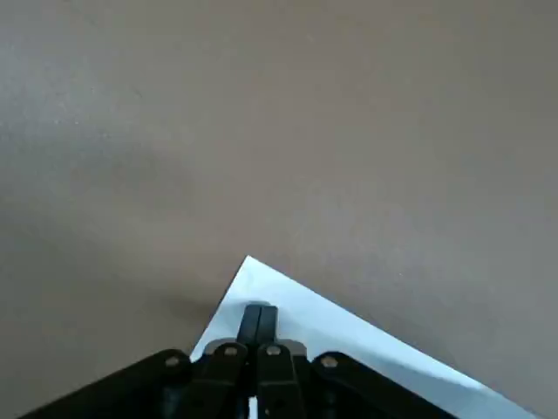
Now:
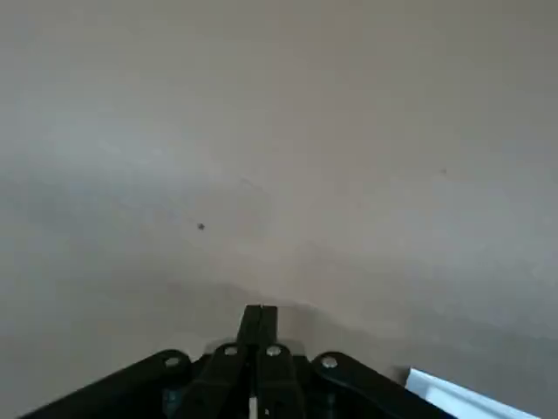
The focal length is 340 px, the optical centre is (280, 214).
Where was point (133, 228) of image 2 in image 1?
out of view
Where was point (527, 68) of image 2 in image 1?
out of view
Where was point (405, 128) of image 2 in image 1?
out of view
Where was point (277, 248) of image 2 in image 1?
[86, 84]
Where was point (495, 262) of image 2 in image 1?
[348, 147]
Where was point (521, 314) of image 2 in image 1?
[365, 208]
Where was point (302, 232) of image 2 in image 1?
[125, 70]
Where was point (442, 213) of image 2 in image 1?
[300, 81]
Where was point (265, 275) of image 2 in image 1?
[64, 117]
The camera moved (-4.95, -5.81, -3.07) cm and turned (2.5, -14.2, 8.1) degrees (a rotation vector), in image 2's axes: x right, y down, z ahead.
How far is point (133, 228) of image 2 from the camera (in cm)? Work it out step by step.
Match in image 1: out of view, so can't triangulate
Depth by eye: about 19.9 cm
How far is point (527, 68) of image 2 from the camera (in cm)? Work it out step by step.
Match in image 1: out of view, so can't triangulate
Depth by eye: about 18.5 cm
